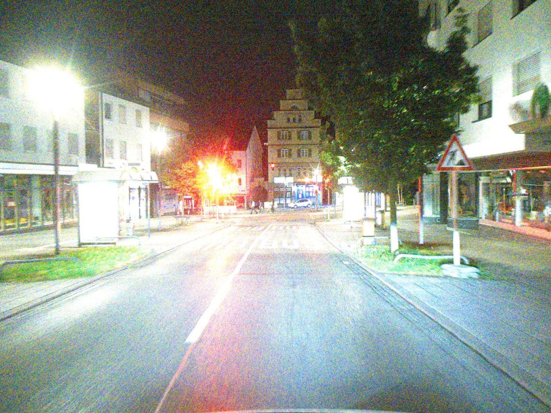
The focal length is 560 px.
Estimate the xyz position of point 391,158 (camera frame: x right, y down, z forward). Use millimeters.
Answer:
(3157, -1237, 15046)

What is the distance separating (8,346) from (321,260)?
9.74 metres

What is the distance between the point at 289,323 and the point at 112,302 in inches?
141

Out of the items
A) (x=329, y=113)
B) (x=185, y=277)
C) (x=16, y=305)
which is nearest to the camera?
(x=16, y=305)

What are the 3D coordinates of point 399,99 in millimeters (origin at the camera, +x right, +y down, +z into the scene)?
(3007, -2467, 13370)

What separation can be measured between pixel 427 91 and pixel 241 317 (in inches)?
313

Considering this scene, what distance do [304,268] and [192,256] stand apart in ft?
17.0

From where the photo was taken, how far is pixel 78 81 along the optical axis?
40.6m

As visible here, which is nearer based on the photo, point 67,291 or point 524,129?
point 67,291

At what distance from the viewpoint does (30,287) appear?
1099cm

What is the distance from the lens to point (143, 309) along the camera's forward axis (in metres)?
8.49

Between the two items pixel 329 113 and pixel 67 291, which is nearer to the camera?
pixel 67 291

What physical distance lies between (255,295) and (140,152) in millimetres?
43506

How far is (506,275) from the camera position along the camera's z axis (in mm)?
10626

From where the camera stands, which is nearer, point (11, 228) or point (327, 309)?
point (327, 309)

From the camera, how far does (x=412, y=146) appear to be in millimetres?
14253

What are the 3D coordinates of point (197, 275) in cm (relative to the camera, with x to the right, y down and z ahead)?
(-175, 149, 1253)

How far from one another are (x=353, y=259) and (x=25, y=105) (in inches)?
1045

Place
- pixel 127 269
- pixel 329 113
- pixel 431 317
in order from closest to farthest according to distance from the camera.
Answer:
pixel 431 317 → pixel 127 269 → pixel 329 113

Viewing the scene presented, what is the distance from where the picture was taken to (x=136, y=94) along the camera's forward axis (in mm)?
52961

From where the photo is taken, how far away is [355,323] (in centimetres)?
731

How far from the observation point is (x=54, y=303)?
9.30 meters

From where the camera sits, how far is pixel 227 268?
13.5m
